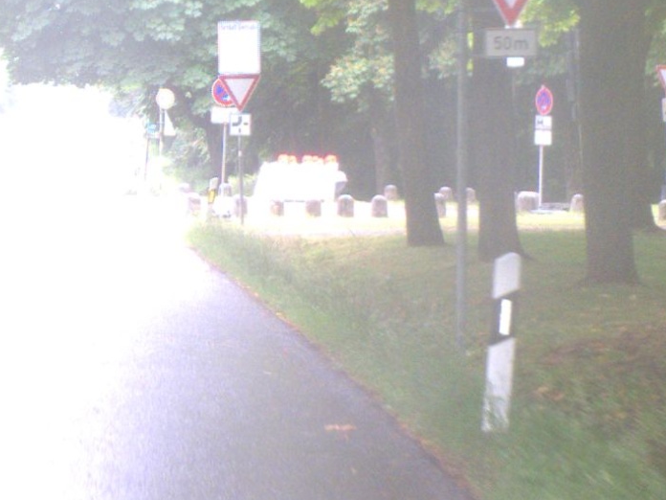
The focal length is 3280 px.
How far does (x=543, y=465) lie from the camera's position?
1576cm

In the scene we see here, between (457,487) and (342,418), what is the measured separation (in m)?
3.28

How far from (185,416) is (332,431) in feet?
2.90

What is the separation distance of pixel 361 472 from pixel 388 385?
152 inches

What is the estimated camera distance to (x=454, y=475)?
15550 mm

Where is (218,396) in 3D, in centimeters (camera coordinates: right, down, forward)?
(-68, 86, 1937)

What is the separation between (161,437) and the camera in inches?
667

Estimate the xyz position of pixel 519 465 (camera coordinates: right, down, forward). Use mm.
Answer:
(912, 1048, 16205)

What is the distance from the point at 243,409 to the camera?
18599 mm

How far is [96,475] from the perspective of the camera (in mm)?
15012

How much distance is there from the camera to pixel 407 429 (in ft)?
58.0

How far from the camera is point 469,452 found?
16839mm

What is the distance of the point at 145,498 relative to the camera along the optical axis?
45.8 ft

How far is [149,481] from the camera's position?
14.9 metres

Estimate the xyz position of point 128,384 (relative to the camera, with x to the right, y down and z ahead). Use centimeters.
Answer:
(-124, 81, 1983)
